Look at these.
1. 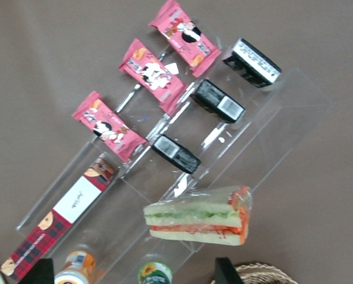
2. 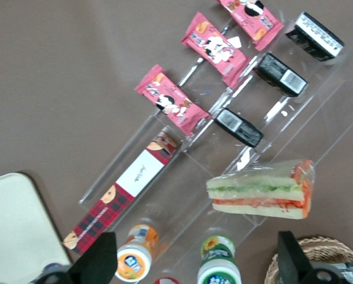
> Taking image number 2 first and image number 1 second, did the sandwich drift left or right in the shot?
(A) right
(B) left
B
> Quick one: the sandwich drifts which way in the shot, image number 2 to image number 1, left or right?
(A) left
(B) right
A
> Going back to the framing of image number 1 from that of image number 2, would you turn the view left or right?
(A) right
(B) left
A
